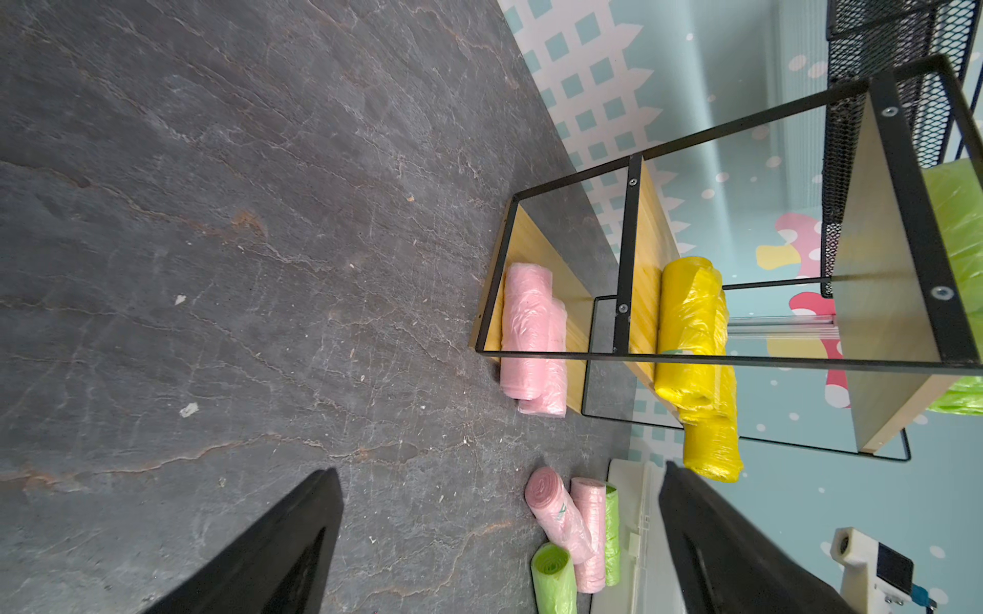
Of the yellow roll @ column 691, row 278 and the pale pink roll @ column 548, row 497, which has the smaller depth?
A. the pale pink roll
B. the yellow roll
B
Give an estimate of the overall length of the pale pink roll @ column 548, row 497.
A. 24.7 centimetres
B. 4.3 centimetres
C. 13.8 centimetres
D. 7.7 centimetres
C
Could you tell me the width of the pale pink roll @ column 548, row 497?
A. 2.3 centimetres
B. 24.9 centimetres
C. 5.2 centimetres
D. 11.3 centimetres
C
